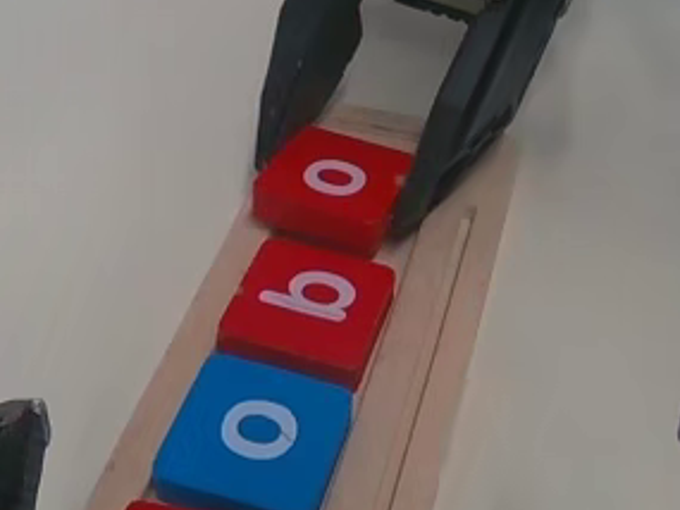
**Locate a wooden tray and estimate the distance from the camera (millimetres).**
x=421, y=392, 196 millimetres

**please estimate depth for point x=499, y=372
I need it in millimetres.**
212 millimetres

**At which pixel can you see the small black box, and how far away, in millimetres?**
There isn't a small black box in this view.

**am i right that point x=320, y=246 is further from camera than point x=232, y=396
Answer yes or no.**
Yes

